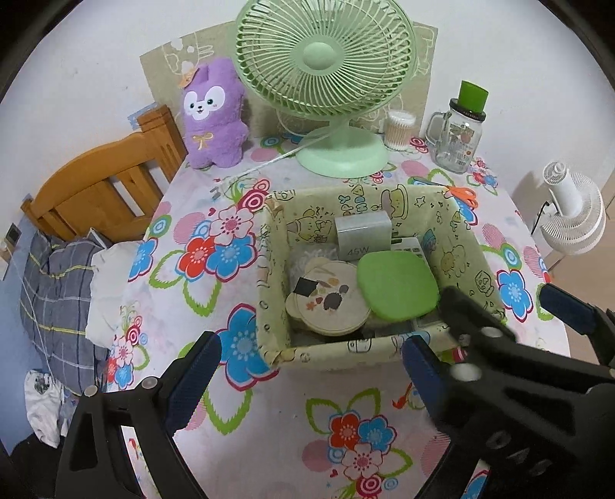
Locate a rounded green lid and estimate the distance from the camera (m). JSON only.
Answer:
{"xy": [398, 286], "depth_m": 0.210}

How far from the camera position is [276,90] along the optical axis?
8.85 inches

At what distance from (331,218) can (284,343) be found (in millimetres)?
137

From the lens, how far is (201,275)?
0.959 feet

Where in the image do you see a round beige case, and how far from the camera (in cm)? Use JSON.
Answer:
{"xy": [330, 303], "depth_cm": 21.1}

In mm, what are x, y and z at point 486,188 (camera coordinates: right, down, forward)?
(355, -162, 360)

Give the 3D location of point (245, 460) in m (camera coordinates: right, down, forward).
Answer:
(-0.068, 0.199, 0.178)

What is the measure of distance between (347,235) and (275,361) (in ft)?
0.465

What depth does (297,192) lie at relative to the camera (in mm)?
219

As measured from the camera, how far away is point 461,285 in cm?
20.1

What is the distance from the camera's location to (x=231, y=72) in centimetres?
30.0

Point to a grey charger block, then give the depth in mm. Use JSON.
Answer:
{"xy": [363, 232], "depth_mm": 230}

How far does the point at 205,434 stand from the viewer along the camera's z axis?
191mm

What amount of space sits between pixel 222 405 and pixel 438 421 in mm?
228

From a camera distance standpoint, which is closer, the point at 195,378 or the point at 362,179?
the point at 195,378

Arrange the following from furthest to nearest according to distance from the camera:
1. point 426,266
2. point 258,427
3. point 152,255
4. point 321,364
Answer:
point 152,255
point 426,266
point 258,427
point 321,364

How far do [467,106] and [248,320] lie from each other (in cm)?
47.9

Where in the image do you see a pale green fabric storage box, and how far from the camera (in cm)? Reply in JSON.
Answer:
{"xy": [276, 269], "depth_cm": 20.3}

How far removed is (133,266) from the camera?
0.308 meters

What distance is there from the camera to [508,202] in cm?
34.1

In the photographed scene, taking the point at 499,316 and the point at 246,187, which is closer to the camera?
the point at 499,316
